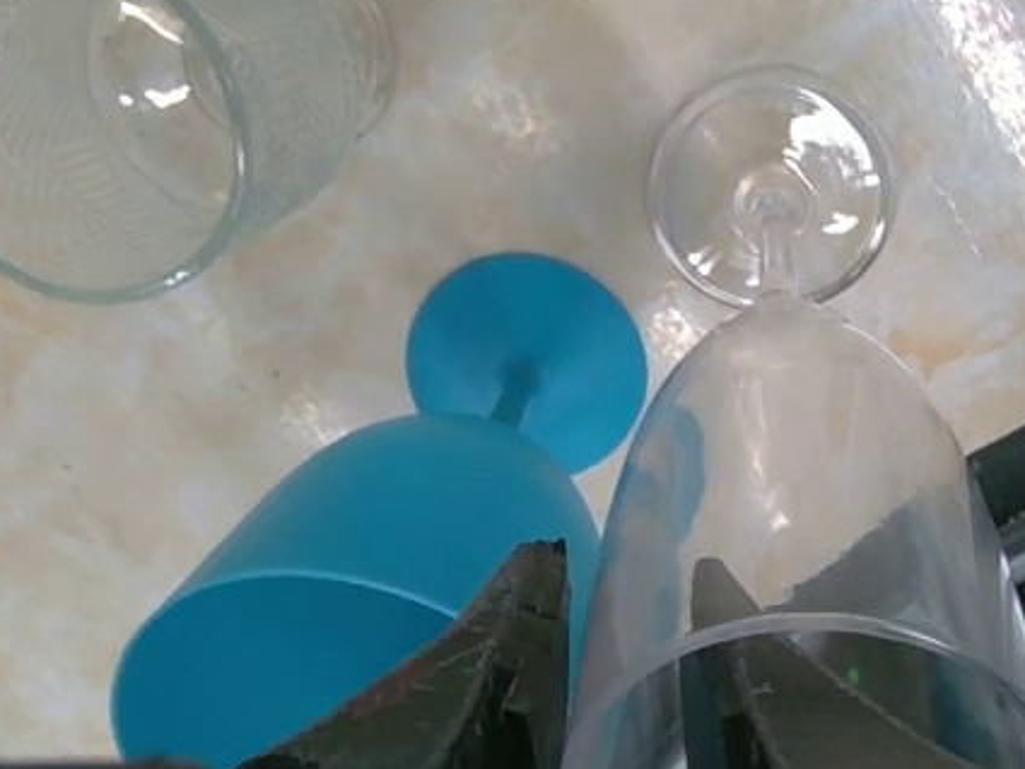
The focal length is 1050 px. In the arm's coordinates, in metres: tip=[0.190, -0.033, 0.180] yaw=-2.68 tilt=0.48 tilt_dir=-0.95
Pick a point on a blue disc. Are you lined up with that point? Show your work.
Blue disc: at (522, 345)
Where the gripper would land: (676, 261)
Offset right in the image ≈ -0.046 m
Offset up in the image ≈ -0.026 m
Image right, in the arm's axes = (cos(yaw), sin(yaw)) = (cos(-2.68), sin(-2.68)) = (-0.895, -0.445)
Image up, in the arm's axes = (-sin(yaw), cos(yaw)) = (0.445, -0.895)
Move = offset right * image right + offset up * image up = -0.046 * (-0.895, -0.445) + (-0.026) * (0.445, -0.895) = (0.030, 0.044) m
New position = tip + move = (0.190, -0.033) + (0.030, 0.044) = (0.220, 0.011) m
Distance to move = sqrt(0.030^2 + 0.044^2) = 0.053 m
Lined up (within 0.02 m)? 0.053 >= 0.02, so no
